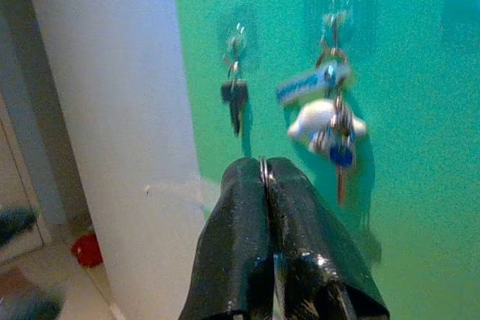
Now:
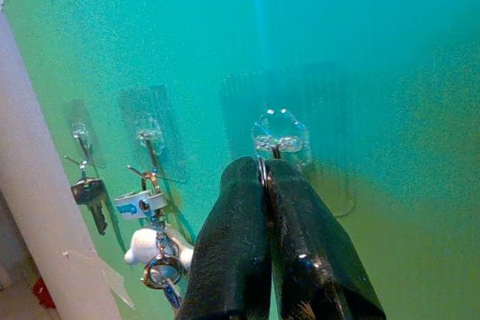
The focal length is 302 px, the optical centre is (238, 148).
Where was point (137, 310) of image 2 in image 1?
hidden
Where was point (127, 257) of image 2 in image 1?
[292, 132]
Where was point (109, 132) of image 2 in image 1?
[278, 27]
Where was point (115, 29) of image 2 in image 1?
out of view
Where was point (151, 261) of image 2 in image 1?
[325, 127]
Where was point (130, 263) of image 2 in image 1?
[296, 137]
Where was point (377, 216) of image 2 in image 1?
out of view
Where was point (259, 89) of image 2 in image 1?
out of view
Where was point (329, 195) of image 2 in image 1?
out of view
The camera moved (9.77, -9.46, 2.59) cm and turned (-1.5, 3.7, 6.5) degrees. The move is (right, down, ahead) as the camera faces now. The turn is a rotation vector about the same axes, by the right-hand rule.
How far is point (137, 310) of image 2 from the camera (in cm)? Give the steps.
Match in image 1: hidden, so can't triangulate
Depth ≈ 32.3 cm
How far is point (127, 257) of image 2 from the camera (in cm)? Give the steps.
Match in image 1: (292, 132)
Lens distortion: small
With the camera's turn undone = (292, 132) rotated by (1.5, -3.7, -6.5) degrees = (270, 119)
Shift in x = 270 − 127 = 143 px
Pixels from centre = 270 − 238 = 32 px
Depth = (focal length × move right − pixels from centre × move ahead) ÷ shift = (302 × 9.77 − 32 × 2.59) ÷ 143 = (2950.54 − 82.88) ÷ 143 = 2867.66 ÷ 143 = 20.1 cm
